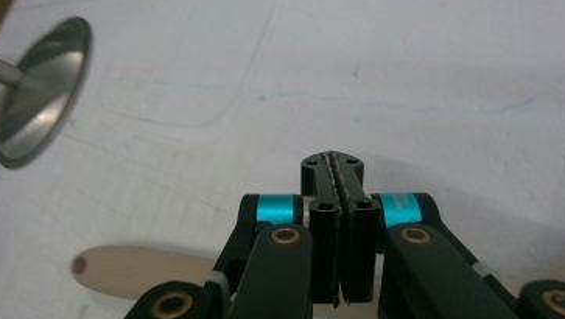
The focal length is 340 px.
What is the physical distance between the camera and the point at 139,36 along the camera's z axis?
24.6 centimetres

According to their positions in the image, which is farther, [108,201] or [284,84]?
[108,201]

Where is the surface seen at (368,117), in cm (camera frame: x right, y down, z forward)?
(3.3, -1.6, 12.8)

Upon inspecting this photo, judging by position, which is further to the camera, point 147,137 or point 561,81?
point 147,137

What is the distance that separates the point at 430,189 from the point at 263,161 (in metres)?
0.070

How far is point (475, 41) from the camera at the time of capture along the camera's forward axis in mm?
115

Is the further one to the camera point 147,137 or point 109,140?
point 109,140

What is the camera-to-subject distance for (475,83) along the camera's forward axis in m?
0.111

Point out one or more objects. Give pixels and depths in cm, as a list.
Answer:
- spatula handle (122,269): 16.0 cm

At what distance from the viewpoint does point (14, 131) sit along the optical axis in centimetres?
30.2

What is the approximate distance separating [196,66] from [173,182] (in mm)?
69

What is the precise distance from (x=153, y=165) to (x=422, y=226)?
15.7 cm

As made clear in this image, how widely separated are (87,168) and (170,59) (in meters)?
0.091

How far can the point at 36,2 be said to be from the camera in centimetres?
40.3

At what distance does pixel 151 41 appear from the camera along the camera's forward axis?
0.235 meters

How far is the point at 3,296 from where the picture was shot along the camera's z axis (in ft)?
0.772

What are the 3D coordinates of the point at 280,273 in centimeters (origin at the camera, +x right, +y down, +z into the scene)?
(0.0, 2.0, 5.8)

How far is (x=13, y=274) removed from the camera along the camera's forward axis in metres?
0.237
